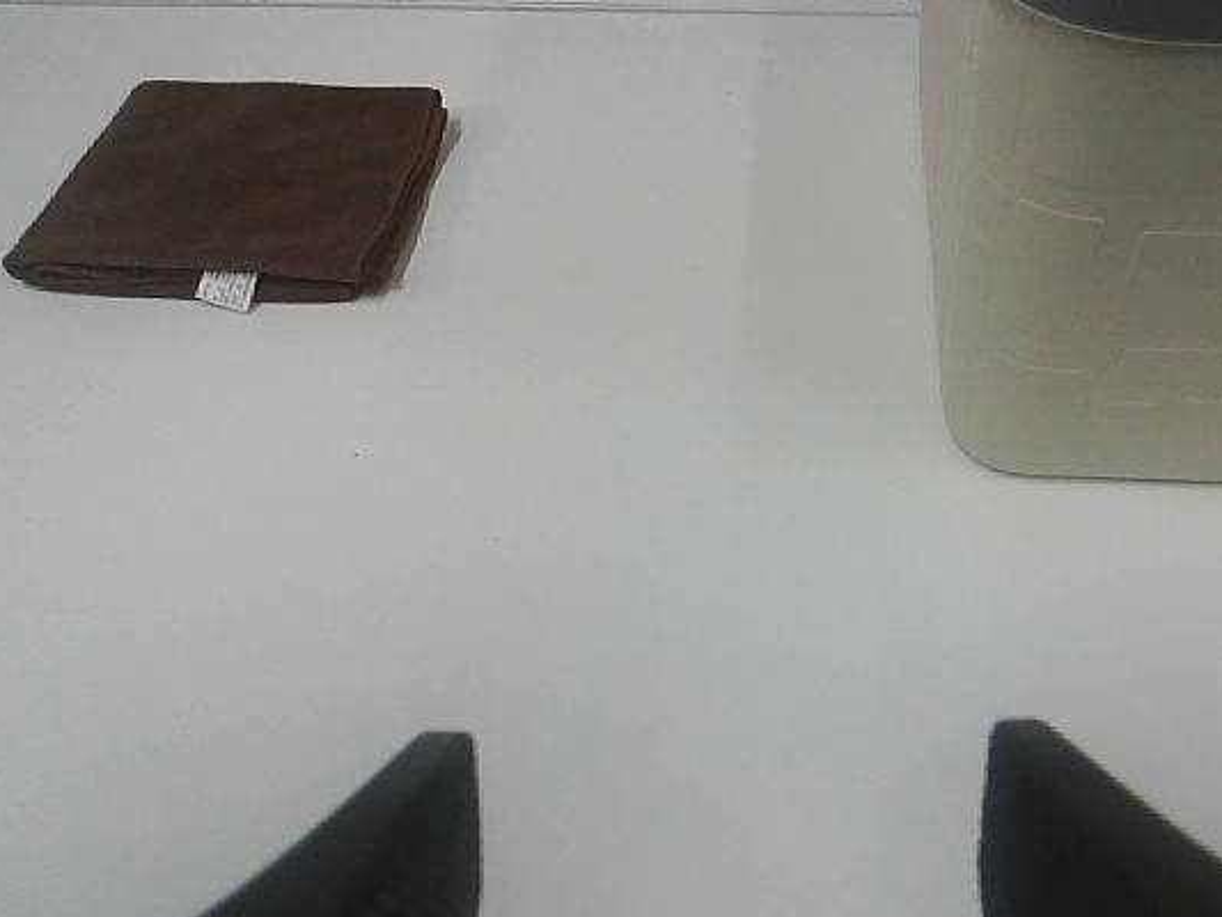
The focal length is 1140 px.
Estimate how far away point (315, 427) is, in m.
0.484
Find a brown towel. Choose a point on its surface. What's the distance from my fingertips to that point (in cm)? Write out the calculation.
Where the fingertips would meet: at (724, 808), depth ≈ 12.0 cm
Brown towel: at (292, 184), depth ≈ 55.9 cm
Forward = object depth - fingertip depth = 55.9 - 12.0 = 43.9 cm
Right of the fingertips ≈ -20.8 cm
Down from the fingertips ≈ -18.9 cm
Distance = √(forward² + right² + down²) = √(43.9² + (-20.8)² + (-18.9)²) = 52.1 cm
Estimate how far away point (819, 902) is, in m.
0.357
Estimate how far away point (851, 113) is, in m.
0.626
